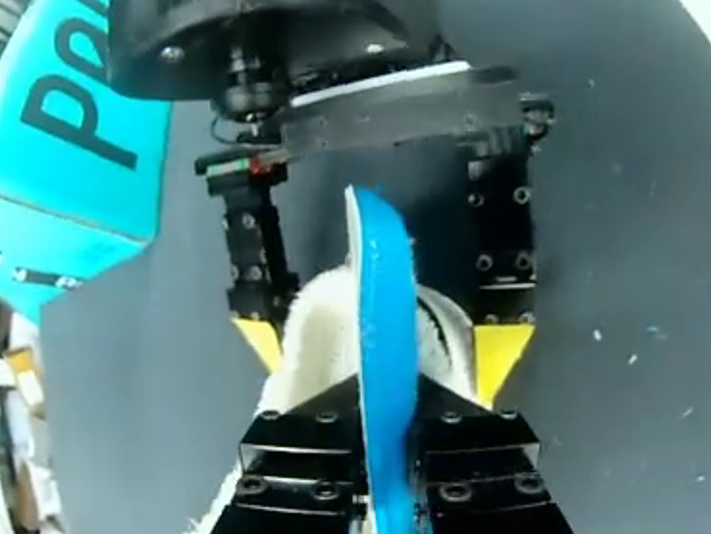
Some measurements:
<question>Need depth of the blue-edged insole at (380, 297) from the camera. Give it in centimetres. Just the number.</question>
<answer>9.6</answer>
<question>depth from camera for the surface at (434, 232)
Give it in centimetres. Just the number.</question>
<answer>17.9</answer>
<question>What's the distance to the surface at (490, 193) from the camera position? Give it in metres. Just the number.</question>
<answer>0.117</answer>
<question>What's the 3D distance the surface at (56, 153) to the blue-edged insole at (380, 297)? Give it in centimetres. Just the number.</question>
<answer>24.4</answer>
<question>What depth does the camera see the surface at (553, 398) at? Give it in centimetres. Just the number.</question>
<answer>14.3</answer>
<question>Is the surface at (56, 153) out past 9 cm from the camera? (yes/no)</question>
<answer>Yes</answer>
